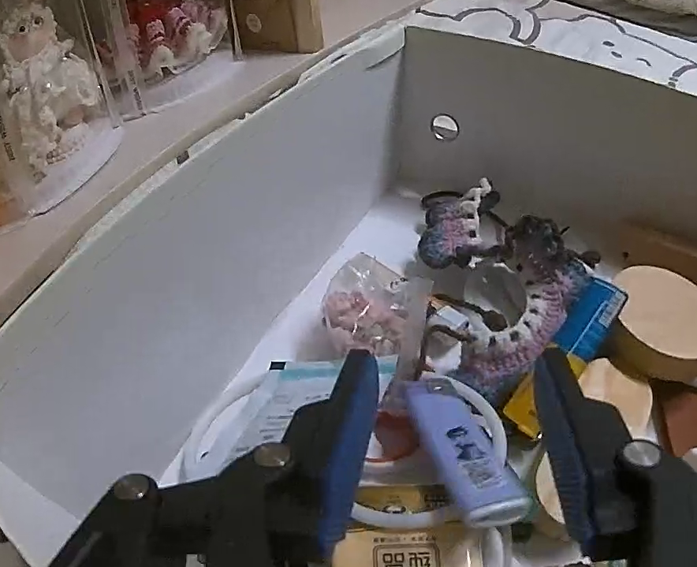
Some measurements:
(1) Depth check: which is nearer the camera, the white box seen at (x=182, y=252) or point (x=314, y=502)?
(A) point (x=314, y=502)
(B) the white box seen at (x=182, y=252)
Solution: A
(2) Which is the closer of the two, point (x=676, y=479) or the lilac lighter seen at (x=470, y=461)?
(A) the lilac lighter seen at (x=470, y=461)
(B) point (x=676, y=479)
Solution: B
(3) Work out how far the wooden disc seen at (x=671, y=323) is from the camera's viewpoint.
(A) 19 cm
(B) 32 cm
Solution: A
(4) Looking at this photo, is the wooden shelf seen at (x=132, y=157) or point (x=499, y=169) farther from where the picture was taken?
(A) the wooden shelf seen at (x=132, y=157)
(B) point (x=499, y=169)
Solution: A
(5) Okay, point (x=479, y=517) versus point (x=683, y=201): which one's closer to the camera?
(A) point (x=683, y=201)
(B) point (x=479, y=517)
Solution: B
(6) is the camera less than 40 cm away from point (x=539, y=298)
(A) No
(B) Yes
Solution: B
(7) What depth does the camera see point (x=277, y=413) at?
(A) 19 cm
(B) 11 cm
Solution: A
